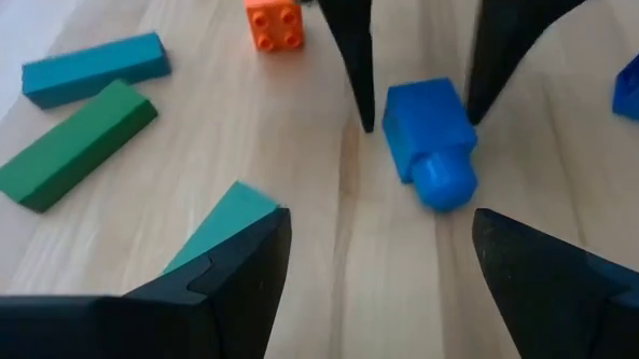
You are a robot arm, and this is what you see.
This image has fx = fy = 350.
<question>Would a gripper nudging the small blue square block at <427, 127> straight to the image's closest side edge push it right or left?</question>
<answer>Right.</answer>
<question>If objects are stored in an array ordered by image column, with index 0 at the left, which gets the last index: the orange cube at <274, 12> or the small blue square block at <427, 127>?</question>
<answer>The small blue square block.</answer>
